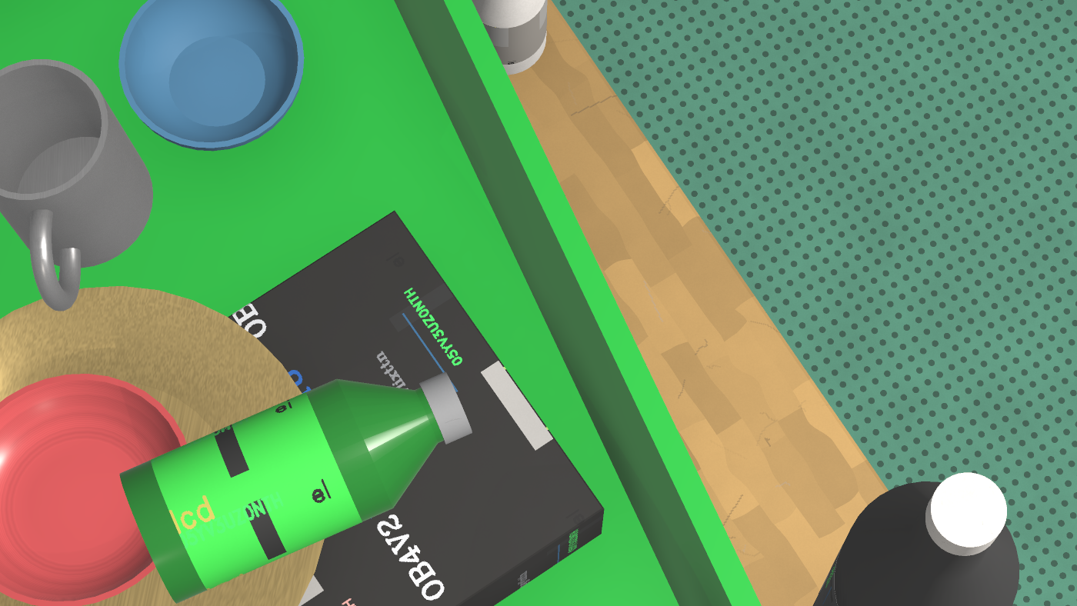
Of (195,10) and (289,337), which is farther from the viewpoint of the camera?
(195,10)

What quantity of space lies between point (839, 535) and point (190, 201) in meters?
0.368

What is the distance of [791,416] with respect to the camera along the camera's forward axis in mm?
1504

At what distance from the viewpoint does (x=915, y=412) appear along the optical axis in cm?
223.3

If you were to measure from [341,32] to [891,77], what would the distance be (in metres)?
0.839

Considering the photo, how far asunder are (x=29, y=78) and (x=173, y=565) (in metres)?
0.243

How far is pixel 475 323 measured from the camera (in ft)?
4.966

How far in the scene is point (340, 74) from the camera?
155.1 cm

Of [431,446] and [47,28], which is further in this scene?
[47,28]

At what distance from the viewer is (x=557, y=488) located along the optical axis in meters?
1.430

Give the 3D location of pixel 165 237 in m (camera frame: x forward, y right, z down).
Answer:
(1.526, -0.189, -0.033)

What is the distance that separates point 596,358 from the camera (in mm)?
1391

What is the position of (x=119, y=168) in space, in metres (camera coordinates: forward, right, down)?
(1.386, -0.193, -0.062)

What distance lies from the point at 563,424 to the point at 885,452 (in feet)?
2.516

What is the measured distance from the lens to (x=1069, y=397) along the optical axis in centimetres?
223.7

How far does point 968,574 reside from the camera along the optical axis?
4.062 ft

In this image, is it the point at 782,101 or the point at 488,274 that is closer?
the point at 488,274
